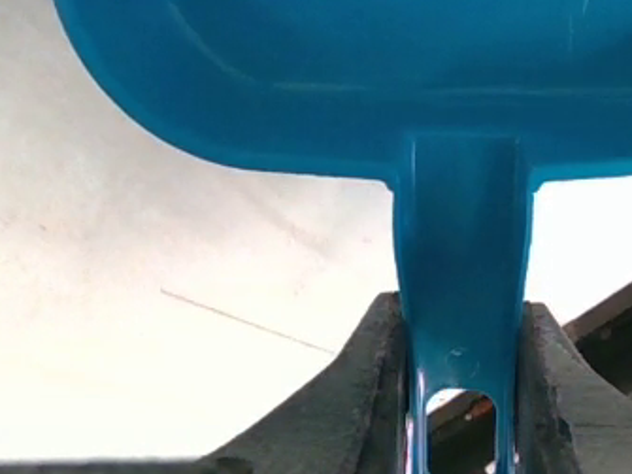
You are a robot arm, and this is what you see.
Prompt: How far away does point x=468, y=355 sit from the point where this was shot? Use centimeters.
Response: Around 13.0 centimetres.

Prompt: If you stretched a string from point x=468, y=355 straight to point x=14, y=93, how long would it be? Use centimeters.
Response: Around 10.7 centimetres.

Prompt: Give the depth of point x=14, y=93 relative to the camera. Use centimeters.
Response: Around 17.6 centimetres.

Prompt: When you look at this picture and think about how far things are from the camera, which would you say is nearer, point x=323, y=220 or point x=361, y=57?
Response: Point x=361, y=57.

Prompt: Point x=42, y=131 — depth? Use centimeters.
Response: Around 18.0 centimetres.

